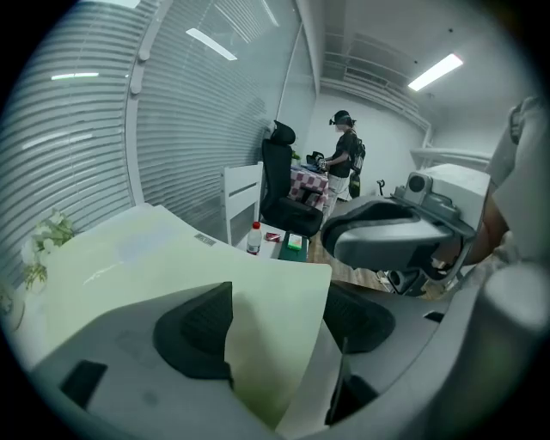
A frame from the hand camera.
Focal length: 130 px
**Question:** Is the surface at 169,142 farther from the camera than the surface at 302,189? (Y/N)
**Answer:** N

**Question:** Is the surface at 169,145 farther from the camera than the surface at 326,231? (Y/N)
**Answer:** Y

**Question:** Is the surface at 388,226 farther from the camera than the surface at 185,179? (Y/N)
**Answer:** N

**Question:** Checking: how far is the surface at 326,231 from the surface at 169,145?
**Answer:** about 538 millimetres

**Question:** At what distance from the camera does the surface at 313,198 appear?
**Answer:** about 1465 millimetres

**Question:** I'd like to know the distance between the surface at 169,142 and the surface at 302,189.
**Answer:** about 1295 millimetres

